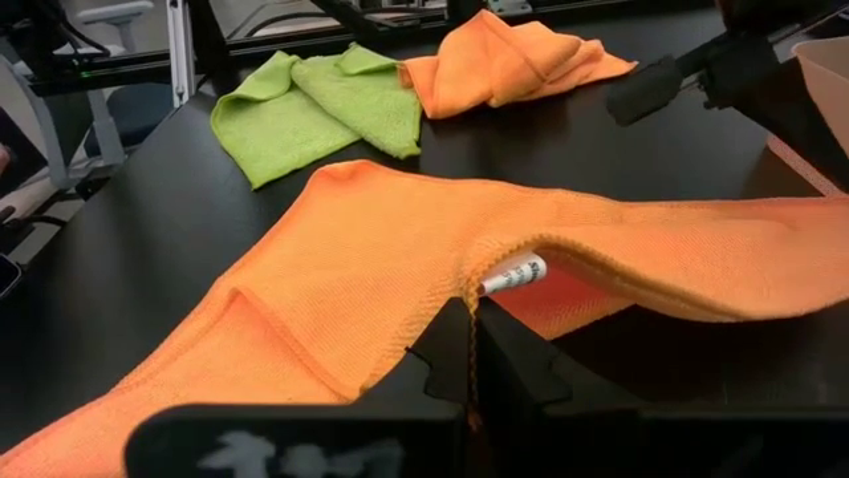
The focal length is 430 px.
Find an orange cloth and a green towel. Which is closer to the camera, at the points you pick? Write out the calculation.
Orange cloth: at (388, 240), depth ~ 27.9 cm
Green towel: at (313, 104), depth ~ 45.3 cm
Depths: 27.9 < 45.3
Closer to the camera: orange cloth
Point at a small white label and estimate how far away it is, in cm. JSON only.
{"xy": [523, 270], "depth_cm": 12.0}
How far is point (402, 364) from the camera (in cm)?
7.0
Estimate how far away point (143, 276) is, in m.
0.292
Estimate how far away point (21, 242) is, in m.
0.316
